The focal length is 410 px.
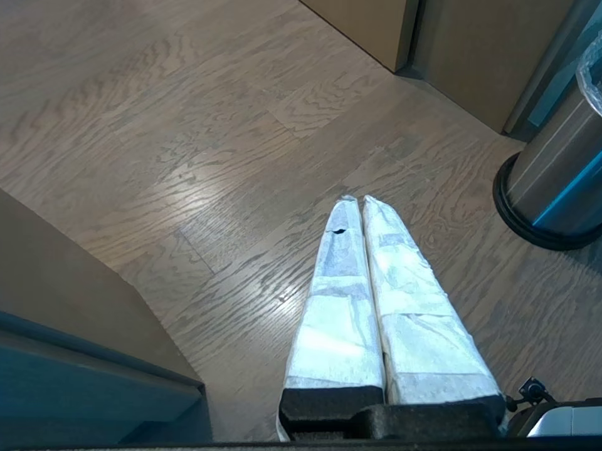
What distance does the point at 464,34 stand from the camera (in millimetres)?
812

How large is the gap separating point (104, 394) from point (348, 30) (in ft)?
3.200

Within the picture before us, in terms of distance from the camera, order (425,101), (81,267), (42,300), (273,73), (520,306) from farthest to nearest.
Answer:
(273,73) > (425,101) > (520,306) > (81,267) > (42,300)

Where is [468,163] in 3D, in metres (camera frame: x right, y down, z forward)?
(0.366, -0.134, 0.869)

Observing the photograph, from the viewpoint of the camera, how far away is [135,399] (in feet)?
1.633

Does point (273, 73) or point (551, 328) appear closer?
point (551, 328)

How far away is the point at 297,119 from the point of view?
3.149 ft

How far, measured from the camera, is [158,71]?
1.066 metres

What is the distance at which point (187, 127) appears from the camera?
97.3 centimetres

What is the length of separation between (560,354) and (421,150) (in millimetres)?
485

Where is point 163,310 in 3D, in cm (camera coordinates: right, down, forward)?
(-25.4, 15.9, 77.0)

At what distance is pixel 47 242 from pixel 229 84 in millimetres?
652

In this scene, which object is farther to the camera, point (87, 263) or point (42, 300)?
point (87, 263)

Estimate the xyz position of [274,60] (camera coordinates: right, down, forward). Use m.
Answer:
(-0.066, -0.424, 1.057)

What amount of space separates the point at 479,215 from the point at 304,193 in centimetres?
36.3

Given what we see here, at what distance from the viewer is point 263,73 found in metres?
1.037

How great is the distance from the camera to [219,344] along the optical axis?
28.84 inches

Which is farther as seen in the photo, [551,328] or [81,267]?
[551,328]

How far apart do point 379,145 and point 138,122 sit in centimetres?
56.9

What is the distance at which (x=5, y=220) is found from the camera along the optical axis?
1.432 feet

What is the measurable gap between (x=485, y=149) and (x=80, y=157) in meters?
0.911

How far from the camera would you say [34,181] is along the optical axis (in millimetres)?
928

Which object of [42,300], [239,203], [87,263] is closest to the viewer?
[42,300]
